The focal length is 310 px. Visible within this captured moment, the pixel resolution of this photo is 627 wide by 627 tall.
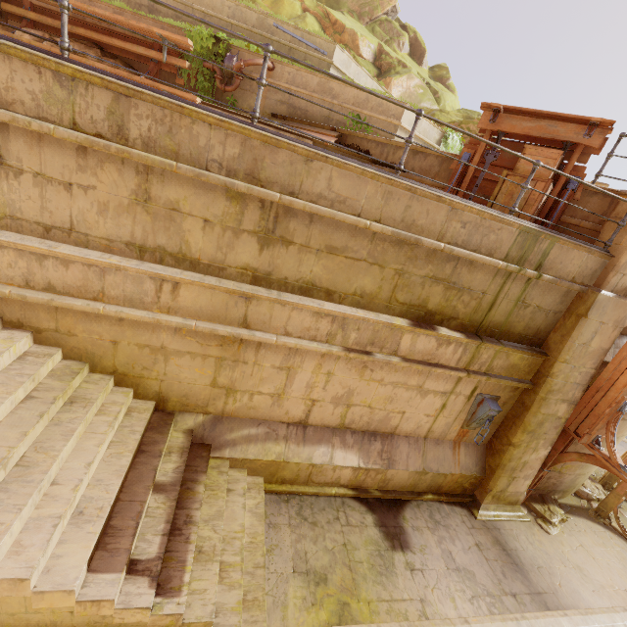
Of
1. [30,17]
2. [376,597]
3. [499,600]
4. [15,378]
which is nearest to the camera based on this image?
[15,378]

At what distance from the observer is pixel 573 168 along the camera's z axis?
20.4 feet

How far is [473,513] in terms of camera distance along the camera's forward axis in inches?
275

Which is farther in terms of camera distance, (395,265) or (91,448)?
(395,265)

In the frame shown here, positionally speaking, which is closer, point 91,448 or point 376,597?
point 91,448

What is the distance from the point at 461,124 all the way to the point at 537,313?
10110 mm

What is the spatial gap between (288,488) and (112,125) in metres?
6.44

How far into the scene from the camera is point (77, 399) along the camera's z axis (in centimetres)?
443

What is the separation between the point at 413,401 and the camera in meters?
6.32

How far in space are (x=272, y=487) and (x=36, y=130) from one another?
21.1 ft

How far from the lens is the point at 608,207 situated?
6.13 m

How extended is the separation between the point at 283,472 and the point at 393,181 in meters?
5.47

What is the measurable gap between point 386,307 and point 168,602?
4.87 meters

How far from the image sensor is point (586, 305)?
19.1ft

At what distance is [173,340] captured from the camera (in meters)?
4.92

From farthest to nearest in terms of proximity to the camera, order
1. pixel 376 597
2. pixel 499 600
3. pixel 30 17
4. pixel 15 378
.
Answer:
pixel 30 17 > pixel 499 600 > pixel 376 597 > pixel 15 378

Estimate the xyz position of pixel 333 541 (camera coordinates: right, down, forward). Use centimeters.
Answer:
(36, 406, 559)

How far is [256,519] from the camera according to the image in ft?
17.1

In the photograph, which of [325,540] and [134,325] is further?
[325,540]

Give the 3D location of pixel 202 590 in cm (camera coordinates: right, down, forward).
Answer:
(-138, 344, 389)

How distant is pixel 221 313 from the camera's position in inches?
191

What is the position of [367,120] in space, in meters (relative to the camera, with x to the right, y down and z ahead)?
(1.71, -6.08, 9.85)

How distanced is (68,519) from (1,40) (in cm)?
520
